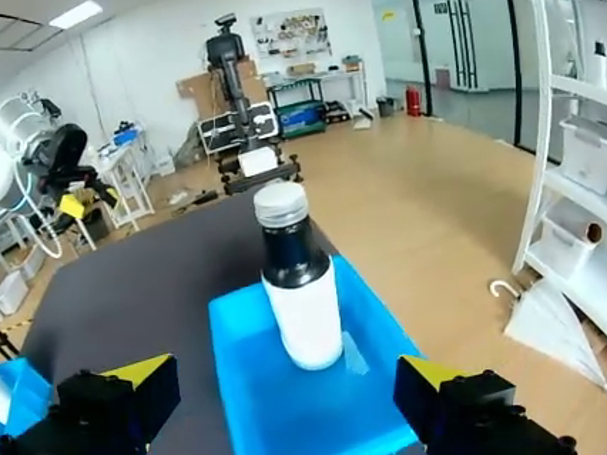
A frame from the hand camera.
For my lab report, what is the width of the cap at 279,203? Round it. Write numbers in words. four centimetres
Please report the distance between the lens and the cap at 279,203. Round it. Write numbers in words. twenty-two centimetres
